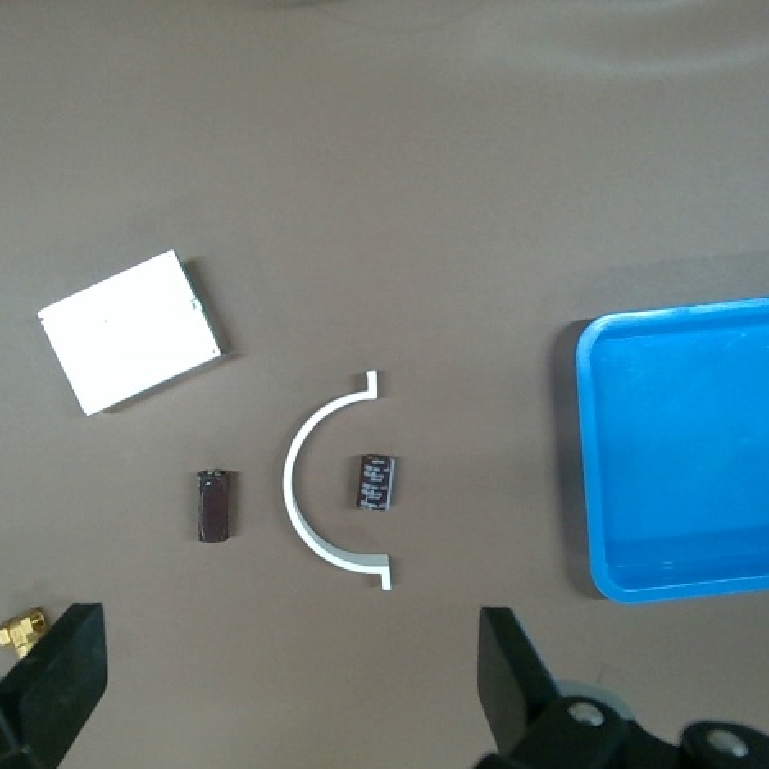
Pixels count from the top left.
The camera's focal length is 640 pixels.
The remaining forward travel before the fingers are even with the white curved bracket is 16 in.
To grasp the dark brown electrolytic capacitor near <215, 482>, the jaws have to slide left.
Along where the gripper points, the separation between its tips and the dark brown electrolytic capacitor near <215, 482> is 16 in.
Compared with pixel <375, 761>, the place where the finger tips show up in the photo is higher.
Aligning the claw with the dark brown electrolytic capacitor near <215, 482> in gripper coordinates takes 4 in left and 2 in down.
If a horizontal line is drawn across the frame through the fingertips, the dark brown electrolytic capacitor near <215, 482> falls above it.
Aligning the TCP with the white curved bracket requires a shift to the right.
